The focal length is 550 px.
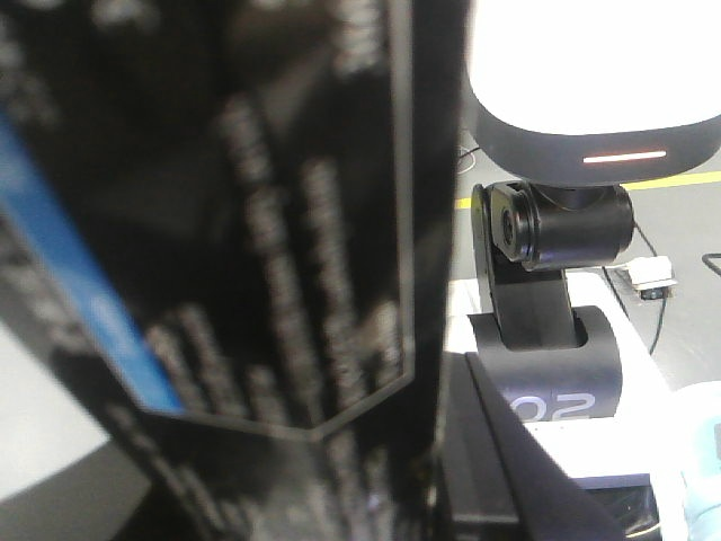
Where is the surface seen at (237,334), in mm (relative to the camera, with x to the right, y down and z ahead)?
(-10, 8, 49)

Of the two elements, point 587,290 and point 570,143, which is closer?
point 570,143

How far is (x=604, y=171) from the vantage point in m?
0.535

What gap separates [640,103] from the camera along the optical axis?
1.631 ft

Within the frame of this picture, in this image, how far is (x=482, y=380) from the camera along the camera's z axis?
0.276ft

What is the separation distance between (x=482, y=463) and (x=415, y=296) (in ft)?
0.099

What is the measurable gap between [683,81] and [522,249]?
253mm

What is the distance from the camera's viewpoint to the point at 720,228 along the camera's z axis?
5.490 ft

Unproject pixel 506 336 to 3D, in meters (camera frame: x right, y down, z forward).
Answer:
(0.245, 0.140, 0.861)

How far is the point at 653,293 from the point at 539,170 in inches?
44.59

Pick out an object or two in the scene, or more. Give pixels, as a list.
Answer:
- blue band (68, 260)

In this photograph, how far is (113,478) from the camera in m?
0.069

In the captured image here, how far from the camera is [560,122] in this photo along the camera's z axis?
511mm

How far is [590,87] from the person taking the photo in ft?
1.608

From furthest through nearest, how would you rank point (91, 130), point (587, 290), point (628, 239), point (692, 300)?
1. point (692, 300)
2. point (587, 290)
3. point (628, 239)
4. point (91, 130)

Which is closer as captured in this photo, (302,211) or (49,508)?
(302,211)

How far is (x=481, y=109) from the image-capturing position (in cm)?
55.8
